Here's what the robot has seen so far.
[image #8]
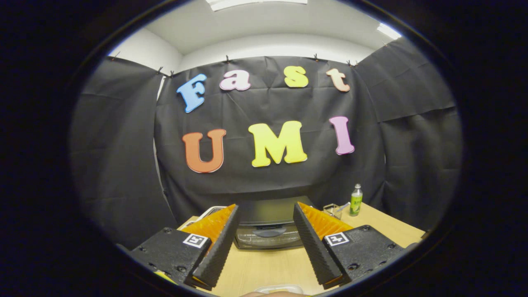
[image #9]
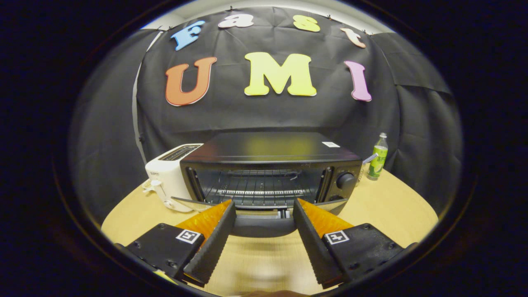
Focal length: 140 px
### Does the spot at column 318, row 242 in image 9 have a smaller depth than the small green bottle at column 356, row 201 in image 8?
Yes.

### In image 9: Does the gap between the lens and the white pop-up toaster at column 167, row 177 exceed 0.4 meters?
No.

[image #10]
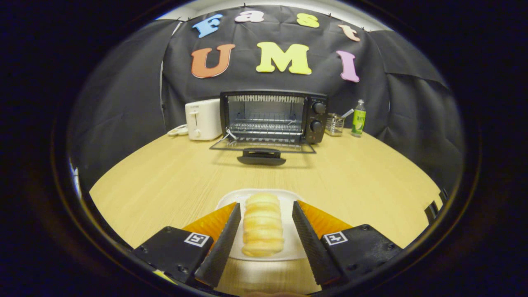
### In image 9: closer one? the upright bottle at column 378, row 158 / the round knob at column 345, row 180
round knob

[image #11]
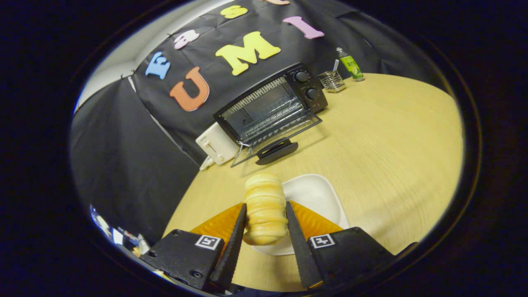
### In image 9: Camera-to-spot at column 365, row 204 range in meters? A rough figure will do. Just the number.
0.26

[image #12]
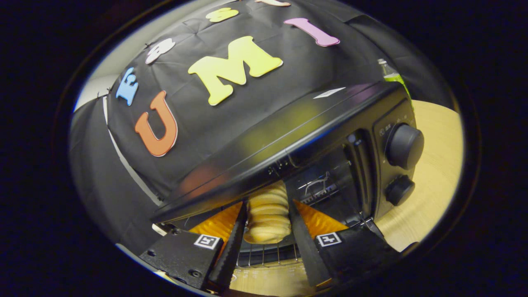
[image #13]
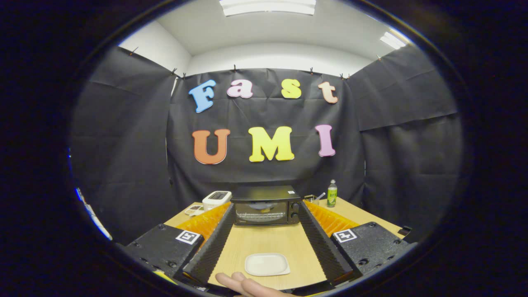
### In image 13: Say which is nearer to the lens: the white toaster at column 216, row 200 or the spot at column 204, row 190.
white toaster at column 216, row 200

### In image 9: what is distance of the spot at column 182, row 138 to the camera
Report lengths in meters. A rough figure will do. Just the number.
0.56

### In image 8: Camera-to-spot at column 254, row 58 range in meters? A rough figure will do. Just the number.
0.88

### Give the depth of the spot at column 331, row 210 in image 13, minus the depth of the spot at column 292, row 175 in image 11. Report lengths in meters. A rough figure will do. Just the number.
0.42

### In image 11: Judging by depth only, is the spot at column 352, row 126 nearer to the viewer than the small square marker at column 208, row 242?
No.

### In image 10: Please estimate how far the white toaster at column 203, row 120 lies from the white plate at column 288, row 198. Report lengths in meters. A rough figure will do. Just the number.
0.36

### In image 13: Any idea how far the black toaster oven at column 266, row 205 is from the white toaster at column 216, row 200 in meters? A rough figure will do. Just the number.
0.25

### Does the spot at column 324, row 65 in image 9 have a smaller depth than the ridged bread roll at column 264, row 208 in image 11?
No.

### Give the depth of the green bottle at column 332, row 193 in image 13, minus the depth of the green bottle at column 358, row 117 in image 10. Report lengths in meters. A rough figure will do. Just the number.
0.22

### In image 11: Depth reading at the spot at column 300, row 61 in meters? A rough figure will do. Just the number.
0.56

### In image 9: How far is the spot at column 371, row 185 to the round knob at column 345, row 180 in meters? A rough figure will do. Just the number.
0.27

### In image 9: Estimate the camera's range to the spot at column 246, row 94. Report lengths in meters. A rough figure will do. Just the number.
0.53

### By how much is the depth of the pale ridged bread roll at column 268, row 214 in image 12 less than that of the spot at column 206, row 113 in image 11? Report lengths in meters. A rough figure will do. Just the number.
0.63

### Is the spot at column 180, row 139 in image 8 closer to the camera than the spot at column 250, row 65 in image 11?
No.

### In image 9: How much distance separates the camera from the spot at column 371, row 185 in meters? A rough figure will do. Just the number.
0.33

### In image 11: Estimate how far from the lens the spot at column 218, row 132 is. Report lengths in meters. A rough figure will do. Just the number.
0.43

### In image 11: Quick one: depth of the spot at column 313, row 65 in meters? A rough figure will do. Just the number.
0.56

